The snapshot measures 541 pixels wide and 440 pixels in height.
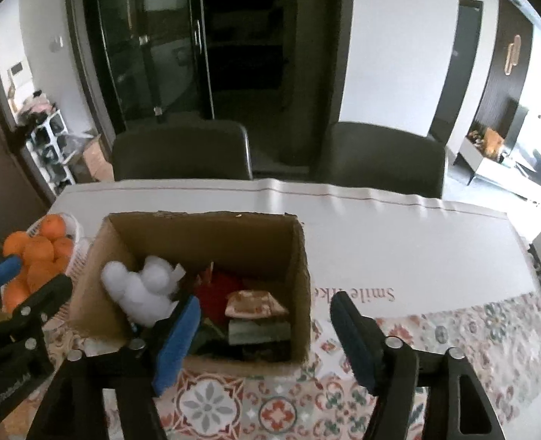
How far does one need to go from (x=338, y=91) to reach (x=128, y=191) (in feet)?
3.548

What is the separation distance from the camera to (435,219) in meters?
0.450

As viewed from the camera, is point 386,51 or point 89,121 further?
point 89,121

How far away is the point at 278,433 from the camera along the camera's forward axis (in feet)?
0.667

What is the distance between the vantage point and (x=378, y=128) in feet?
1.645

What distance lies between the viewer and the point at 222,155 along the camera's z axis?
0.493 m

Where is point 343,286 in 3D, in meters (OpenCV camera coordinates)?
(0.116, 0.104, 0.348)

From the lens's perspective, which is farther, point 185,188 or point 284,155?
point 284,155

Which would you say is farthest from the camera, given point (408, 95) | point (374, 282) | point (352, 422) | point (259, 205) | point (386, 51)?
point (408, 95)

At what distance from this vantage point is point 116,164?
50.6 centimetres

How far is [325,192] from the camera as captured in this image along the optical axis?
48.8 cm

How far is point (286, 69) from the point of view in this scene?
1.175 m

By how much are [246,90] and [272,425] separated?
1519 millimetres

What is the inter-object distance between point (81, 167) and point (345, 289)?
1770mm

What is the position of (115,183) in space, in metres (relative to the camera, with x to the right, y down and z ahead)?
(-0.408, -0.103, 0.519)

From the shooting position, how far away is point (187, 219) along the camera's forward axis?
0.789 ft

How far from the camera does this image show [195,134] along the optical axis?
473 millimetres

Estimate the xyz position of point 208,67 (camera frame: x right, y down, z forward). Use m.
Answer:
(-0.344, -0.882, 1.112)

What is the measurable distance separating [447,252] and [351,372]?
32.8 cm

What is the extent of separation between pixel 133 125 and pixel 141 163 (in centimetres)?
118.4

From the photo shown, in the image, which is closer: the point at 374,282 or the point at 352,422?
the point at 352,422

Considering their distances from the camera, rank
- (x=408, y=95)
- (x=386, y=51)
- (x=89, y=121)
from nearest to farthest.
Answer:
(x=386, y=51)
(x=408, y=95)
(x=89, y=121)

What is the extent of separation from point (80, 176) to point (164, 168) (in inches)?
55.24
